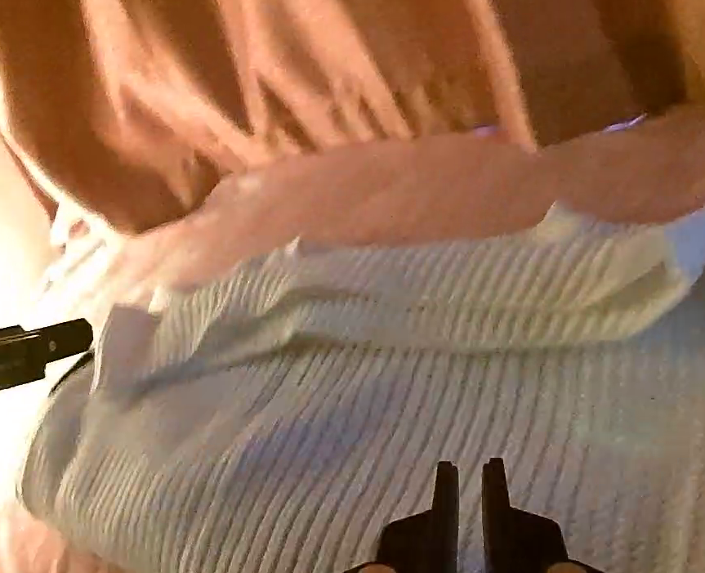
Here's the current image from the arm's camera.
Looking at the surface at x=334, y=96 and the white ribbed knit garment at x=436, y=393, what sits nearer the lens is the white ribbed knit garment at x=436, y=393.
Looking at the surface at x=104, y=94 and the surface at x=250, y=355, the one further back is the surface at x=104, y=94.
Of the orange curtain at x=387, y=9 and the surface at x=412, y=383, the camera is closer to the surface at x=412, y=383.
